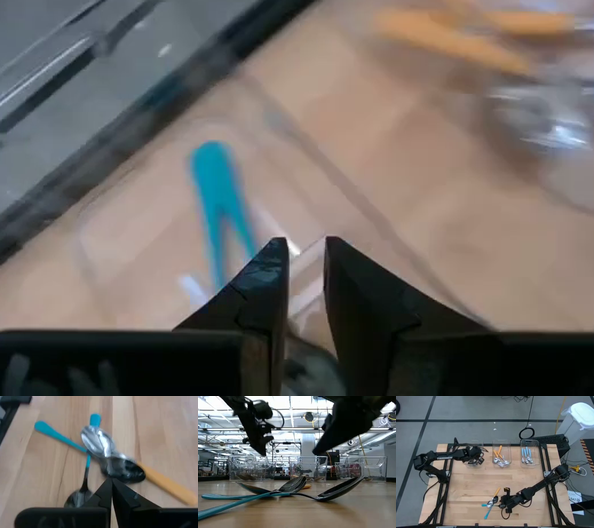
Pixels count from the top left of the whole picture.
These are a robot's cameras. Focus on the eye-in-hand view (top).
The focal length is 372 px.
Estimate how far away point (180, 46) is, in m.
0.27
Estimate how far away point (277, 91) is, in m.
0.26
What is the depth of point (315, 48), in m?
0.26
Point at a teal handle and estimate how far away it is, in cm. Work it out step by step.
Position in the image: (218, 213)
Edge pixels: (202, 217), (244, 208)
Apparent size = sqrt((244 - 202)**2 + (217 - 208)**2) = 43 px
True size ~ 2.7 cm
Depth = focal length * true size / apparent size = 372 * 2.7 / 43 = 23.4 cm
